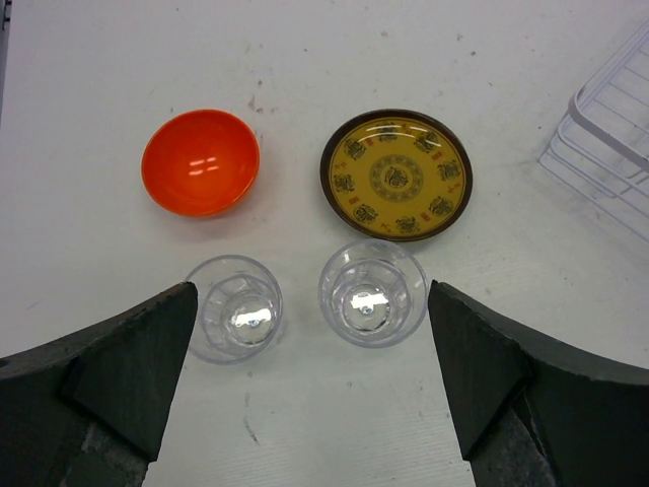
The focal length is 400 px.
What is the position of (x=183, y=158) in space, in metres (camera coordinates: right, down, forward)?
(-0.149, -0.088, 0.396)

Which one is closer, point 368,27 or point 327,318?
point 327,318

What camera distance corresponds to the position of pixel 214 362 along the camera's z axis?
14.30 inches

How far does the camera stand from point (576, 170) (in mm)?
416

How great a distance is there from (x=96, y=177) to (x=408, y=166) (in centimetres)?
33.9

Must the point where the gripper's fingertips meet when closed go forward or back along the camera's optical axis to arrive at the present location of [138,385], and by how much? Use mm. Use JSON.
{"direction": "back", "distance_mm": 43}

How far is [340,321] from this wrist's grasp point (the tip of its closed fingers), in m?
0.236

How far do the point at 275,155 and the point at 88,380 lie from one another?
373 mm

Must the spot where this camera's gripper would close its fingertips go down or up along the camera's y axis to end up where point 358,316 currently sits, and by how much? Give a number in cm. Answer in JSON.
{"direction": "down", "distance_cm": 4.2}

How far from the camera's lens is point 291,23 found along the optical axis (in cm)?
48.7

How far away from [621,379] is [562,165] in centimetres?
42.2

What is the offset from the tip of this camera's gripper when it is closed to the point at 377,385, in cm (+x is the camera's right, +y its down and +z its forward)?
(5.1, 10.2, 21.3)

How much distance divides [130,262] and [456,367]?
0.373 meters

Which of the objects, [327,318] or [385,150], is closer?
[327,318]

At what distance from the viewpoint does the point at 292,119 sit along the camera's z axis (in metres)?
0.446

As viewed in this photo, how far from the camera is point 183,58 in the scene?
0.477m

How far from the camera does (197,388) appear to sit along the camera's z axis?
365 mm

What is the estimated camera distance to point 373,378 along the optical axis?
363 millimetres

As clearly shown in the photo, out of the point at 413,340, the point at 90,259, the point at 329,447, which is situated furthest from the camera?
the point at 90,259

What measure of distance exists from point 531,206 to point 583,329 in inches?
5.07

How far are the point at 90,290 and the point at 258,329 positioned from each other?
0.177 meters

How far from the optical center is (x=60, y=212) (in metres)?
0.422

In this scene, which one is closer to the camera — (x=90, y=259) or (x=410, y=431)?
(x=410, y=431)

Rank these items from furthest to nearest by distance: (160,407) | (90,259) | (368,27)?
(368,27), (90,259), (160,407)

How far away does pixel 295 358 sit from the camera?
0.370 metres

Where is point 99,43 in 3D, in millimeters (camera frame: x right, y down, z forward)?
(-289, -255, 489)

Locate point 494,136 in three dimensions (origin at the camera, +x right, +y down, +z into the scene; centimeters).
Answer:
(17.9, -12.1, 43.2)
